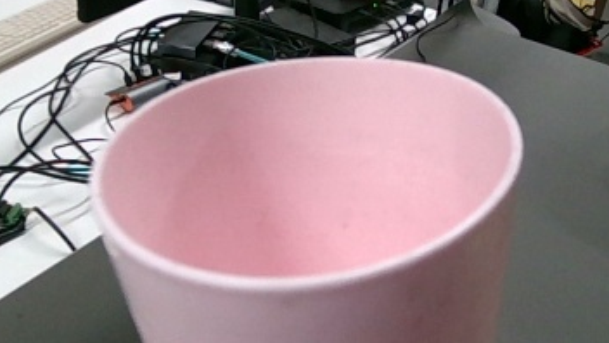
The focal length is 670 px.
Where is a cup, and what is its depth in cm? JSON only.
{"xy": [317, 293], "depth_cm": 8.0}
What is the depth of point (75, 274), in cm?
69.3
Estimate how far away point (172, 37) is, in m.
1.073
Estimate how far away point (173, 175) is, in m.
0.126
